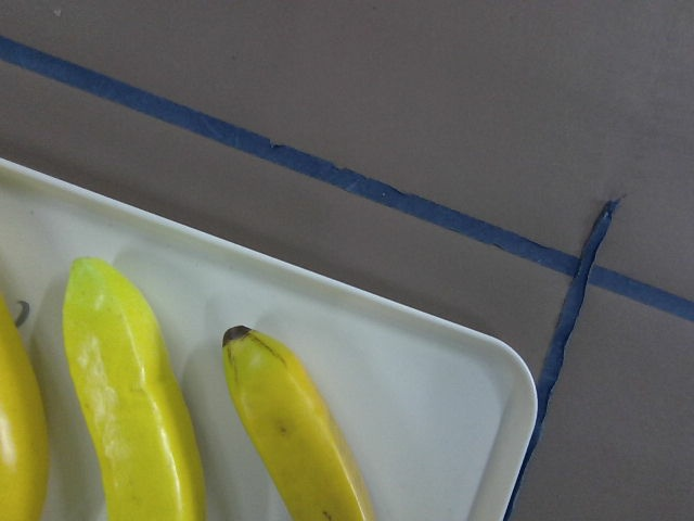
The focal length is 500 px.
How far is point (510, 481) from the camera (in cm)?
24.3
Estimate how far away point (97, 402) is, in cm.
19.9
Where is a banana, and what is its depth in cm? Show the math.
Position in the image: (293, 429)
Endpoints: (256, 448), (328, 410)
Apparent size = sqrt((328 - 256)^2 + (448 - 410)^2) = 81 px
Physical size: about 3.3 cm
Depth = focal length * physical size / apparent size = 500 * 3.3 / 81 = 20.4 cm
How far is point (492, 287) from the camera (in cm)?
24.9
